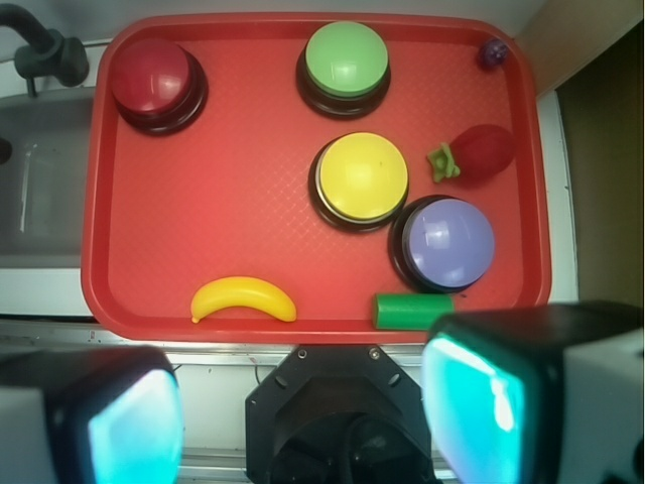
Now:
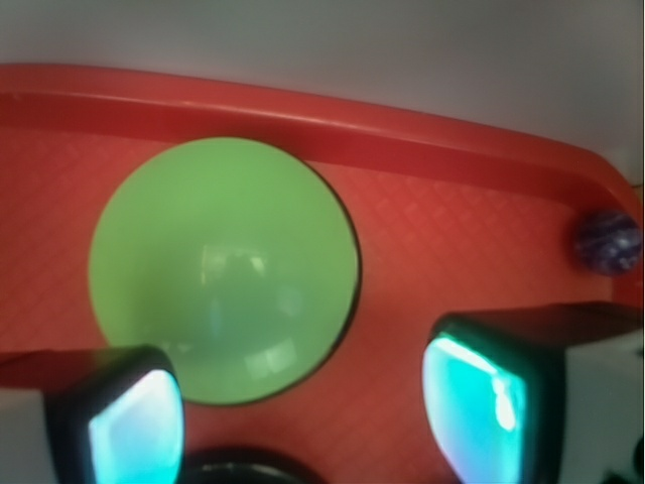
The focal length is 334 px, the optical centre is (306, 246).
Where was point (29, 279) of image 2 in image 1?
[264, 91]
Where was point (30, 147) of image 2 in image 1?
[256, 47]
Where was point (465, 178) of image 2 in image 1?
[426, 39]
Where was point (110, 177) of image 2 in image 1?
[290, 54]
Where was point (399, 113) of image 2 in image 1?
[394, 15]
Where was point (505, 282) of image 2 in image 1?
[450, 76]
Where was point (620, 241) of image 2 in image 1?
[494, 48]
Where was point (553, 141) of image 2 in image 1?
[458, 18]
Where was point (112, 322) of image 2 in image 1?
[316, 73]
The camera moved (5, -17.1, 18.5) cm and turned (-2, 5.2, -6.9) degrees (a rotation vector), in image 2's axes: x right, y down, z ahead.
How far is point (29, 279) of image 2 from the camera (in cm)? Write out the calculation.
Same point in image 1: (264, 91)
Lens distortion: too large to triangulate
Depth by eye ≈ 11.0 cm
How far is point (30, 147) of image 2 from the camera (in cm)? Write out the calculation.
Same point in image 1: (256, 47)
Lens distortion: too large to triangulate
Depth by eye ≈ 11.3 cm
